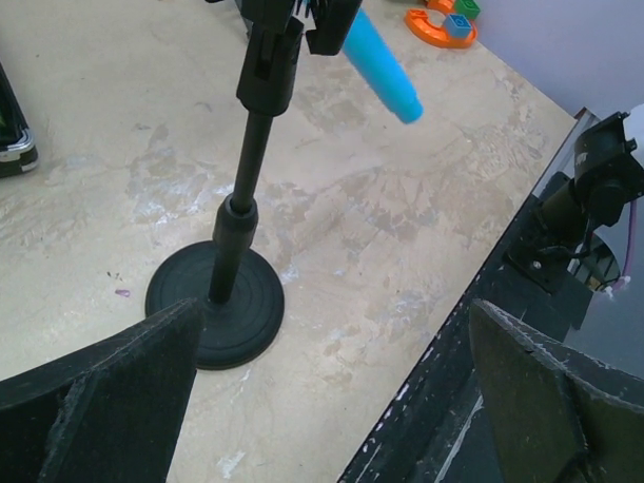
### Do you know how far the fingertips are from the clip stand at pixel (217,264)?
Something like 18.1 cm.

